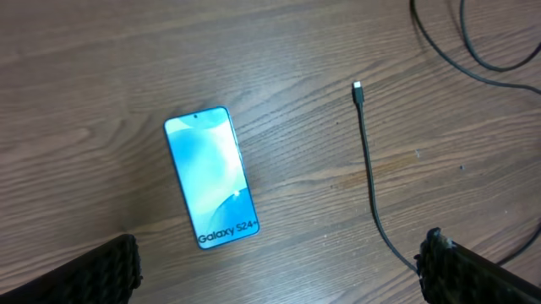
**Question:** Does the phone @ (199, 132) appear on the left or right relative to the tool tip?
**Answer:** left

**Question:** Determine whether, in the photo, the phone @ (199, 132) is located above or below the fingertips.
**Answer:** above

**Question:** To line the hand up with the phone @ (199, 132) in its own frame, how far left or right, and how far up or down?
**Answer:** left 0.082 m and down 0.046 m

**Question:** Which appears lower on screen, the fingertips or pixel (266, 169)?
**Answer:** the fingertips

